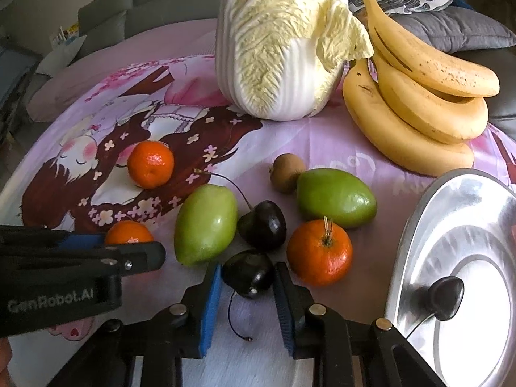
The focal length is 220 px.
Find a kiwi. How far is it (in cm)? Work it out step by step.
Location: (285, 173)
Edge pixels: (276, 190), (295, 154)
Span in pixels = sqrt((295 - 276)**2 + (190 - 154)**2) = 41 px
Actual span ~ 2.9 cm
Depth = focal length * actual span / span in pixels = 220 * 2.9 / 41 = 15.6 cm
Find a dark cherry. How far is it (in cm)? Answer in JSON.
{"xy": [249, 273], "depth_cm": 11.3}
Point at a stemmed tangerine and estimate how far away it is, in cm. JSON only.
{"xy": [319, 252], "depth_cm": 10.7}
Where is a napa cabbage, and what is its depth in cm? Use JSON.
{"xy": [276, 37], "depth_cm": 11.6}
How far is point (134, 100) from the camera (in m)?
0.264
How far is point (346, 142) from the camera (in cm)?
17.3
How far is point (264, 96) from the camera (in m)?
0.167
